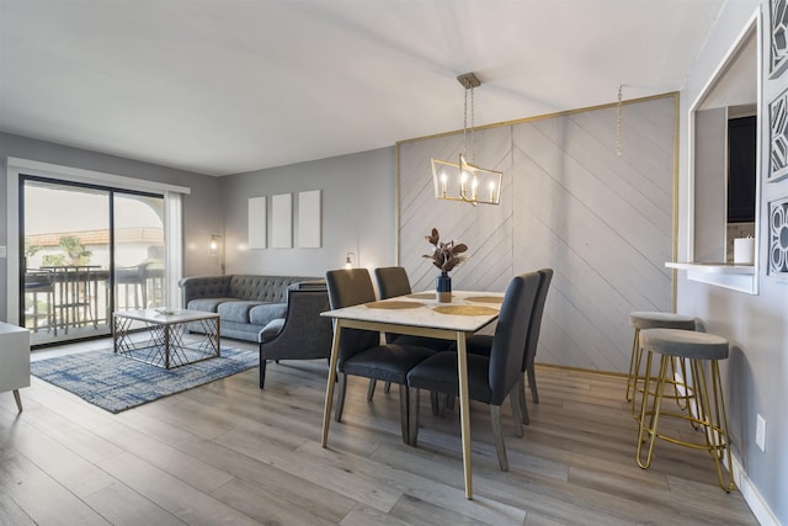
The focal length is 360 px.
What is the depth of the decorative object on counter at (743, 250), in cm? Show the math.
Opposite edges: (743, 237), (743, 264)
True span ≈ 13.4 cm
Span in pixels = 264 − 237 = 27 px
Distance = focal length × true span / span in pixels = 360 × 13.4 / 27 = 178.7 cm
